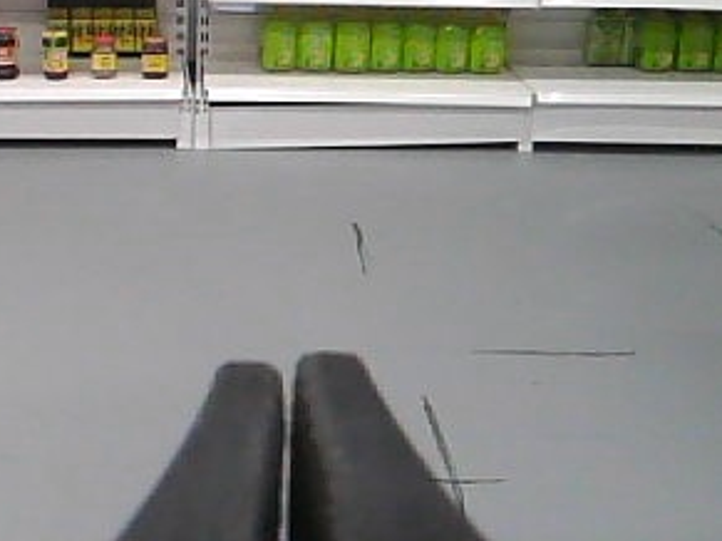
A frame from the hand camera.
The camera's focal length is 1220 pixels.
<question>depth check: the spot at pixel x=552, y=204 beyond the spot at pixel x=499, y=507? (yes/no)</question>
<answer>Yes.</answer>
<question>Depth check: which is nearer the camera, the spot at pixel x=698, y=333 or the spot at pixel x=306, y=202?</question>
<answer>The spot at pixel x=698, y=333.</answer>
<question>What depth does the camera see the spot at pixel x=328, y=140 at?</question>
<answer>3.25 meters.</answer>
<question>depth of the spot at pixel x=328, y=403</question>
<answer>0.12 meters.</answer>
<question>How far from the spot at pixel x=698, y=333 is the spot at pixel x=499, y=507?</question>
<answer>0.74 meters.</answer>
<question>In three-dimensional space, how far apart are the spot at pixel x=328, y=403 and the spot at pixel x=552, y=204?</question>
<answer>2.87 meters.</answer>
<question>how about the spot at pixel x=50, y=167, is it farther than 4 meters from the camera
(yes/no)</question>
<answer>No.</answer>
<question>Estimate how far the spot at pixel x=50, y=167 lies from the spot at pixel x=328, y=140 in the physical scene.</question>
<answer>0.73 meters.</answer>
